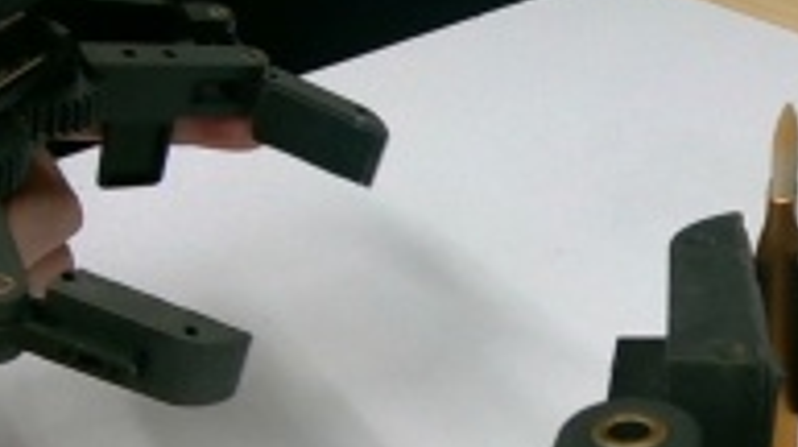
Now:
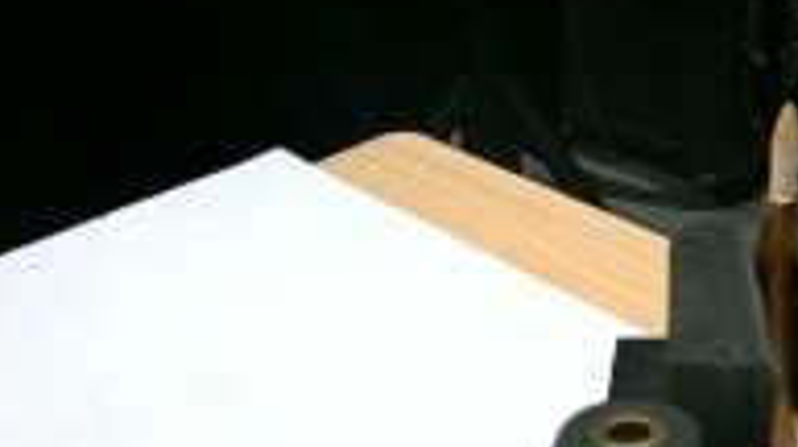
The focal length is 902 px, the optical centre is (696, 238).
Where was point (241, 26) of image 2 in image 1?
out of view
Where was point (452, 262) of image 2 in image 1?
out of view
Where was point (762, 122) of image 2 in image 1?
out of view
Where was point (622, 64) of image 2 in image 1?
out of view
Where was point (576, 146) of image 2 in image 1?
out of view
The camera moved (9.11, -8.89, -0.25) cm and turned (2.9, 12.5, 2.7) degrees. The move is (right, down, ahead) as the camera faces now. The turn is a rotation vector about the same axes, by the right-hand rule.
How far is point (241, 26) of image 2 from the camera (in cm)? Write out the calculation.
Match in image 1: out of view, so can't triangulate
Depth ~ 134.8 cm
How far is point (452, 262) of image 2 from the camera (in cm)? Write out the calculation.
Match in image 1: out of view, so can't triangulate
Depth ~ 51.7 cm
